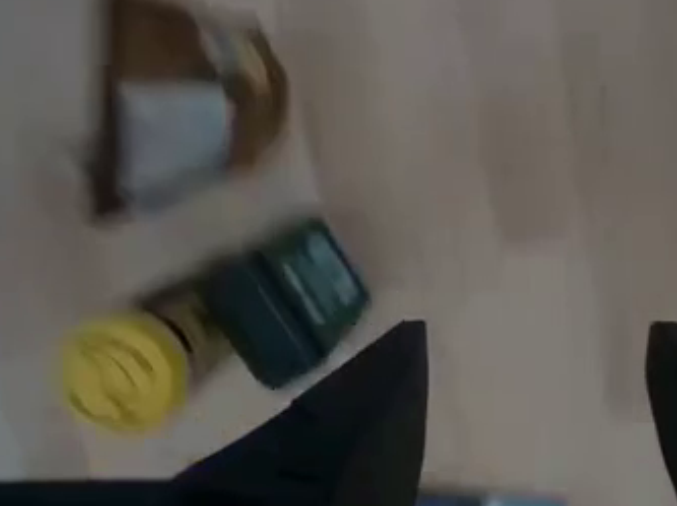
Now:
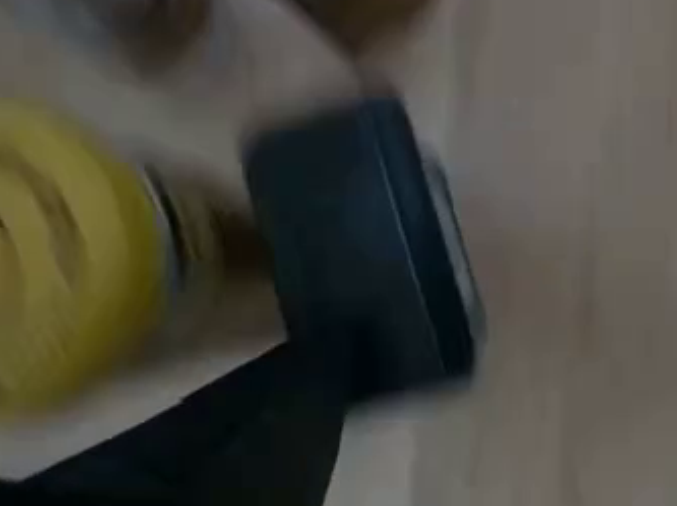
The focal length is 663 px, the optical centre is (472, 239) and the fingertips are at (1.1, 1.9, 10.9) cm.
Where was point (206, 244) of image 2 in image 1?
[197, 333]
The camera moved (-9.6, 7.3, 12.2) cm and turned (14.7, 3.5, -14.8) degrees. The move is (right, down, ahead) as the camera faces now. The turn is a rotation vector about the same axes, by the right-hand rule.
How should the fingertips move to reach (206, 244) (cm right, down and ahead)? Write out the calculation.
Same point in image 1: (197, 333)
Lens distortion: small
Without the rotation = (197, 333) rotated by (-14.7, -3.5, 14.8) degrees = (91, 432)
Shift in y = 432 - 244 = 188 px
Pixels from centre = 432 - 239 = 193 px
Depth = (focal length * move down - pixels from centre * move ahead) / shift = (663 * 7.3 - 193 * 12.2) / 188 = (4839.9 - 2354.6) / 188 = 2485.3 / 188 = 13.2 cm
Right of the camera = (x - centre x) * depth / focal length = (206 - 472) * 13.2 / 663 = -5.3 cm
Down from the camera = (y - centre y) * depth / focal length = (244 - 239) * 13.2 / 663 = 0.1 cm
Offset = (right, down, depth) - fingertips = (-5.3, 0.1, 13.2) - (1.1, 1.9, 10.9) = (-6.4, -1.8, 2.3) cm
Would closing now pinch that exact spot? no
